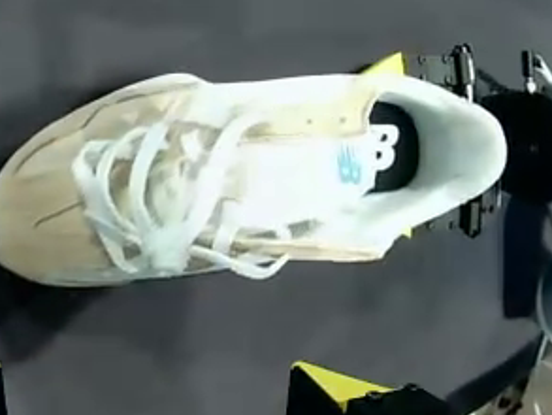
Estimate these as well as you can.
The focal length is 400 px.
* **lens-to-whole shoe at [228, 182] distance (mm):** 157
* **the whole shoe at [228, 182] distance from point [328, 331] (mm):** 197
* **distance between point [336, 97] and point [402, 21] (mm):** 181
* **depth of point [48, 123] (mm):** 206
